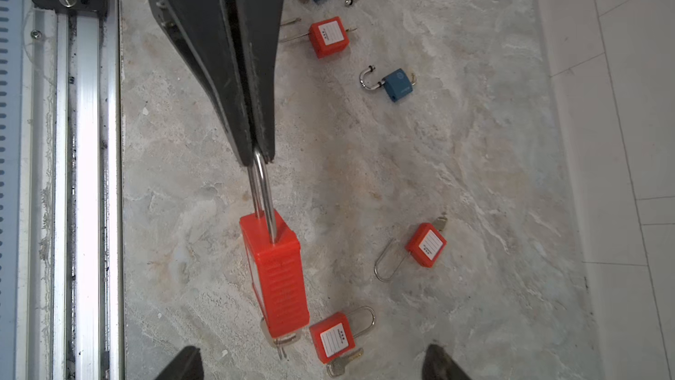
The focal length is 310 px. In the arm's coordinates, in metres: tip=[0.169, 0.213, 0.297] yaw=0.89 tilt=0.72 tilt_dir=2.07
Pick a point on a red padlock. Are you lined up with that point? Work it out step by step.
Red padlock: pixel (275, 273)
Going straight down, the gripper lands at: (266, 329)
Offset right in the picture ≈ 0.001 m
Offset up in the picture ≈ 0.023 m
Picture right, in the arm's axes = (cos(yaw), sin(yaw)) = (cos(0.89), sin(0.89)) = (0.629, 0.777)
Picture up, in the arm's axes = (-sin(yaw), cos(yaw)) = (-0.777, 0.629)
Move = offset right × picture right + offset up × picture up = 0.001 × (0.629, 0.777) + 0.023 × (-0.777, 0.629) = (-0.017, 0.015) m
Goal = tip + move = (0.169, 0.213) + (-0.017, 0.015) = (0.152, 0.228) m
Distance to move = √((-0.017)² + 0.015²) = 0.023 m
Lined up (within 0.02 m)? 0.023 ≥ 0.02, so no
